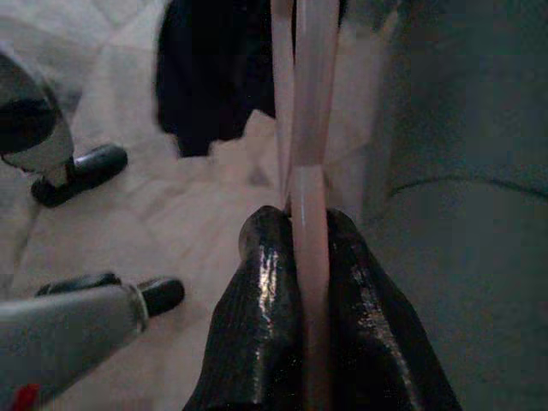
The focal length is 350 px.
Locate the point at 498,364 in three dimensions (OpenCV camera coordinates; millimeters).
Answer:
(225, 161, 342)

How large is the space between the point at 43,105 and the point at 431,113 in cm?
47.5

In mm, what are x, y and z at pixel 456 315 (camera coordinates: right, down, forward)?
(191, 117, 358)

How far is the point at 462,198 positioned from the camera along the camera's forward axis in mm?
394

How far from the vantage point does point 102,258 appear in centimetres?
66.9

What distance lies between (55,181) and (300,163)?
27.13 inches

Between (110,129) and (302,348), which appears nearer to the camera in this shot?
(302,348)

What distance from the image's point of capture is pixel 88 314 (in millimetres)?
284

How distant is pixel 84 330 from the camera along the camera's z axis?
272 mm

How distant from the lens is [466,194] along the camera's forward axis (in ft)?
1.293

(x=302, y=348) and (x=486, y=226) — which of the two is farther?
(x=486, y=226)

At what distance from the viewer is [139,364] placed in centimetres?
63.4

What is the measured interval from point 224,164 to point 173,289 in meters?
0.280

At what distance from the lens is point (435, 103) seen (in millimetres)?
452

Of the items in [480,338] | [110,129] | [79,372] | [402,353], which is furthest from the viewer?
[110,129]

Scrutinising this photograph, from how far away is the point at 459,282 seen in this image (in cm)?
36.7

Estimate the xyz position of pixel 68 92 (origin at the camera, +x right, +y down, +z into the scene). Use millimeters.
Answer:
(-437, -237, 726)

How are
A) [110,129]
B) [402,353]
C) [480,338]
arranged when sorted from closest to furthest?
[402,353], [480,338], [110,129]

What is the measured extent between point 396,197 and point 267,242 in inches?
17.19

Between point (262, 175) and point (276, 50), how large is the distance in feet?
2.162

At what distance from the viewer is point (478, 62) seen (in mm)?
435

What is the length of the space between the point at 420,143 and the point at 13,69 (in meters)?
0.479

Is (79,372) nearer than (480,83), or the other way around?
(79,372)
